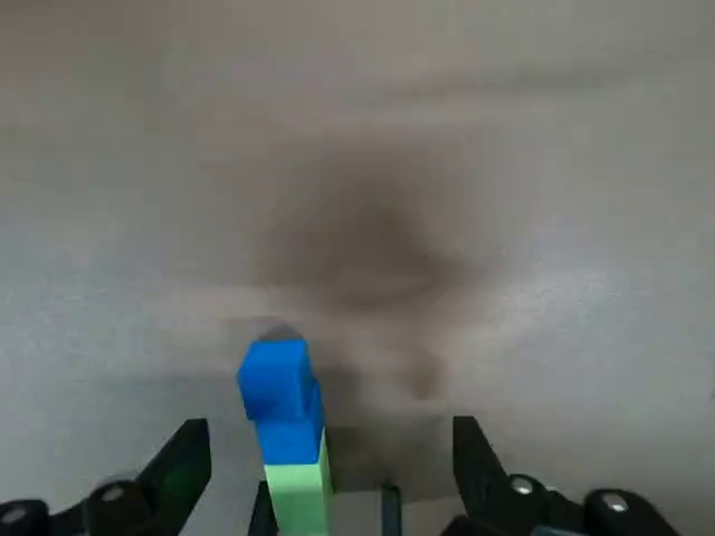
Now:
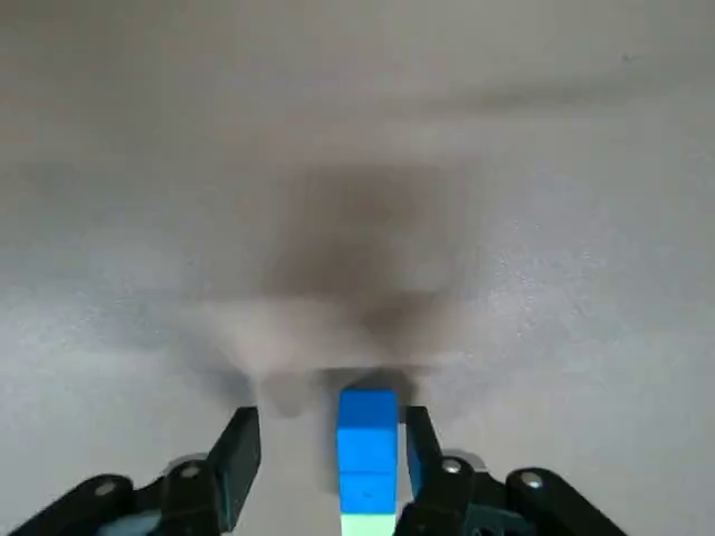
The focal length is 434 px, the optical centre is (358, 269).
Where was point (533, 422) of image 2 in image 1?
[458, 363]
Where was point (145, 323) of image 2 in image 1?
[50, 251]
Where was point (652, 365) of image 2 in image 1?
[578, 301]
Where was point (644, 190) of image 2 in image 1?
[557, 104]
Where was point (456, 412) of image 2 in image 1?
[376, 351]
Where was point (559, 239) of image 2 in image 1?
[471, 159]
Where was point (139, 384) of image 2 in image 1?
[49, 318]
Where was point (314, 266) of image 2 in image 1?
[218, 188]
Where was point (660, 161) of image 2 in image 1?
[573, 71]
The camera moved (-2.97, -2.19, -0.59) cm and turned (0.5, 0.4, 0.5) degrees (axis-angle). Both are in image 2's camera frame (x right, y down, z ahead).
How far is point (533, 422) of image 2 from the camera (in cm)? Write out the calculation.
Match in image 1: (458, 363)
Lens distortion: small
Without the rotation = (458, 363) rotated by (-0.5, -0.4, -0.5) degrees = (456, 366)
Parallax in x = 456 - 533 = -77 px
Pixels from centre = 456 - 358 = 98 px
Depth = (focal length * move right - pixels from centre * move ahead) / parallax = (434 * (-2.97) - 98 * (-0.59)) / (-77) = (-1288.98 - (-57.82)) / (-77) = -1231.16 / (-77) = 16.0 cm
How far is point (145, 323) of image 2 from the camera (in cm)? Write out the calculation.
Match in image 1: (50, 251)
Lens distortion: small
Without the rotation = (50, 251) rotated by (-0.5, -0.4, -0.5) degrees = (45, 257)
Parallax in x = 45 - 145 = -100 px
Pixels from centre = 45 - 358 = -313 px
Depth = (focal length * move right - pixels from centre * move ahead) / parallax = (434 * (-2.97) - (-313) * (-0.59)) / (-100) = (-1288.98 - 184.67) / (-100) = -1473.65 / (-100) = 14.7 cm
